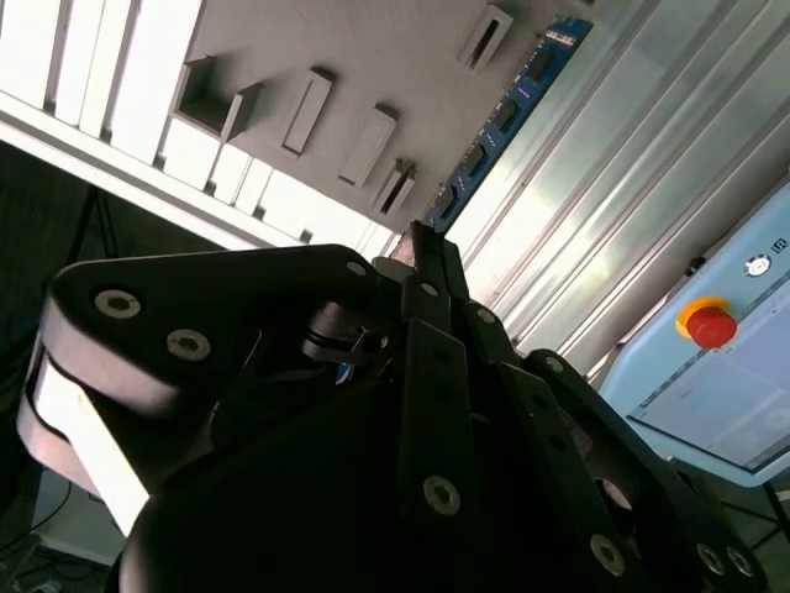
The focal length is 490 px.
Q1. To grasp the red button, what opening width is needed? Tell me briefly.
A1. I'd estimate 0.030 m.

